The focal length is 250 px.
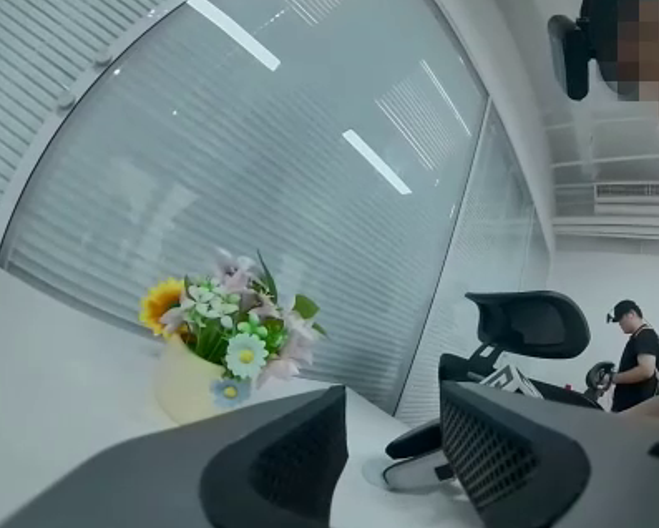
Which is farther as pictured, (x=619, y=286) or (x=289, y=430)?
(x=619, y=286)

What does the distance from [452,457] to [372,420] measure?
1.445 feet

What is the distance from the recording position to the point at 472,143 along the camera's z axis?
3.080 ft

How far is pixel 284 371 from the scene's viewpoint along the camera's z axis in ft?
0.90

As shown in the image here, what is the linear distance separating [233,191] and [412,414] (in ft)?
3.03

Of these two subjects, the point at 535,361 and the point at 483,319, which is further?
the point at 535,361

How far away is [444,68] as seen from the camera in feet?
2.60

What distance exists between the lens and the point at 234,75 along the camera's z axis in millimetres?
454

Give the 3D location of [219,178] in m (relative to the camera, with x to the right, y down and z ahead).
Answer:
(-0.220, -0.164, 0.480)

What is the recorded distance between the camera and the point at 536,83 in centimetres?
131.2

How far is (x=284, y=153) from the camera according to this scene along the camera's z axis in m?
0.54

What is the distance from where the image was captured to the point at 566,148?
155.8 cm

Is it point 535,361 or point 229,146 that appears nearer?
point 229,146

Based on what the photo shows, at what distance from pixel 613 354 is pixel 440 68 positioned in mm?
2626

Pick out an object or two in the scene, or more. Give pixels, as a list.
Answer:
- person (633, 354)

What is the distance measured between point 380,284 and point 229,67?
66.2 centimetres

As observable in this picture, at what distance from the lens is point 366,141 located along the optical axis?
2.120 feet

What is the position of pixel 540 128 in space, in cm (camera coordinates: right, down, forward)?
(177.6, -120.7, 151.5)
